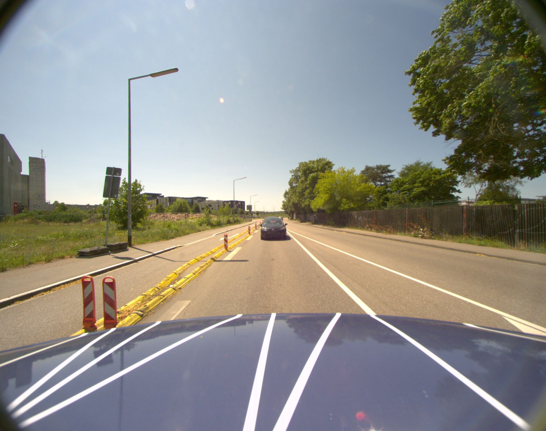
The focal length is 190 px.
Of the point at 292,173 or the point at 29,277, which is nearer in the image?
the point at 29,277

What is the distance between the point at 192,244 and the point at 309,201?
78.8 feet

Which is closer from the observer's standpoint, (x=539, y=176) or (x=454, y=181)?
(x=539, y=176)

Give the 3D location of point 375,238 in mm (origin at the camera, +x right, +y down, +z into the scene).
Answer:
(7594, 1580, 14405)

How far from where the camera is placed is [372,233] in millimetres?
17093

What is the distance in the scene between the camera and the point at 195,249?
9845 millimetres

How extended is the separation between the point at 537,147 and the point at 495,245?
9268 millimetres

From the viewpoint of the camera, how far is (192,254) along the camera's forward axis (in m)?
8.66

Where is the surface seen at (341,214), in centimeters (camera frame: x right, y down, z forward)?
(906, -42, 2575)

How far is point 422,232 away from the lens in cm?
1279

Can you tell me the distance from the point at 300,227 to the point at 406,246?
642 inches

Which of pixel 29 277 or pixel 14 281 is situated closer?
pixel 14 281

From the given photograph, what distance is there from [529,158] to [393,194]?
44.4 m

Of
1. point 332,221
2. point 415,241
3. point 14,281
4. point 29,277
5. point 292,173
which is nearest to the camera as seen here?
point 14,281

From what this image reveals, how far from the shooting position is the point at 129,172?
947 cm

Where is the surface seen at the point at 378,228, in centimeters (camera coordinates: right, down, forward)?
(916, 92, 1683)

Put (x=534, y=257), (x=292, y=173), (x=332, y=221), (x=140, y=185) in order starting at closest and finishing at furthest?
1. (x=534, y=257)
2. (x=140, y=185)
3. (x=332, y=221)
4. (x=292, y=173)

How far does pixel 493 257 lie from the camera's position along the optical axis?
7.26 m

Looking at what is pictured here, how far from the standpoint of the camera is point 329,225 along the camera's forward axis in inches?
1133

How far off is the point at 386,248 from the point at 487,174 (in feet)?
45.7

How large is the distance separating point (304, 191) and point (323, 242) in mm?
25985

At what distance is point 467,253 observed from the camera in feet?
27.0

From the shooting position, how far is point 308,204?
3389cm
